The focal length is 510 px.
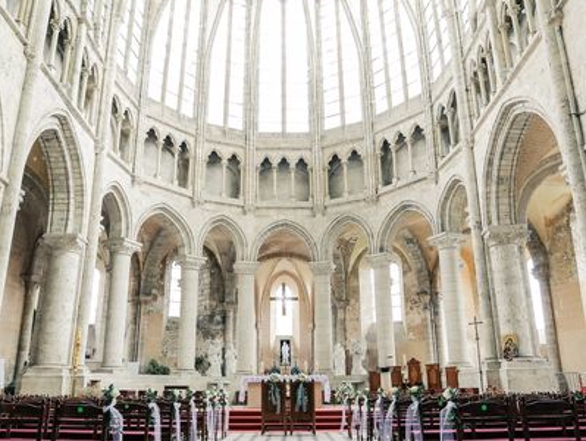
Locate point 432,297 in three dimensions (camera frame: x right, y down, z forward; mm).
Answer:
(7250, 4019, 26530)

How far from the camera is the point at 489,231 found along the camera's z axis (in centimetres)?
1670

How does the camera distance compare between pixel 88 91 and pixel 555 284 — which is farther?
pixel 555 284

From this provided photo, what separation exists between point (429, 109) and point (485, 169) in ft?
18.6

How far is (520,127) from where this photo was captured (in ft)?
52.5

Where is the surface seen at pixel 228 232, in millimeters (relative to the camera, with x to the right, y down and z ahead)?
(-3170, 608, 24580)

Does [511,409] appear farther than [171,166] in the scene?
No

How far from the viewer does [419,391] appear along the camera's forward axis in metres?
6.61

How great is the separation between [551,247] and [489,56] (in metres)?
9.93

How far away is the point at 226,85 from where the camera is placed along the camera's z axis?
85.1 feet

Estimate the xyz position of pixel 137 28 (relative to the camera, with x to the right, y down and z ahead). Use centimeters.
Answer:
(-700, -859, 2255)

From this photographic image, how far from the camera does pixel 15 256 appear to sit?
20.9m

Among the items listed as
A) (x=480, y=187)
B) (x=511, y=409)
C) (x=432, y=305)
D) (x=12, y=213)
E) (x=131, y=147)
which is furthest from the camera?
(x=432, y=305)

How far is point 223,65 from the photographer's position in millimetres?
26307

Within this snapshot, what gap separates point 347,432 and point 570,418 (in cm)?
1035

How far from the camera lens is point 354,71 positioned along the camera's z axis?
85.7ft

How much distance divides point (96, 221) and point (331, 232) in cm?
1093

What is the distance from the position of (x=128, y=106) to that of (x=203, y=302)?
11.5m

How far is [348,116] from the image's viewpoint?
25657mm

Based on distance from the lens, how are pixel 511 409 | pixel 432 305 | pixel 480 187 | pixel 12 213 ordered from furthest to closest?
pixel 432 305 → pixel 480 187 → pixel 12 213 → pixel 511 409

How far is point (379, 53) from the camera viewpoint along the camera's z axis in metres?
25.4

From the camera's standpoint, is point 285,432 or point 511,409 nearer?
point 511,409

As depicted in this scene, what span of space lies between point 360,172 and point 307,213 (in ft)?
10.7
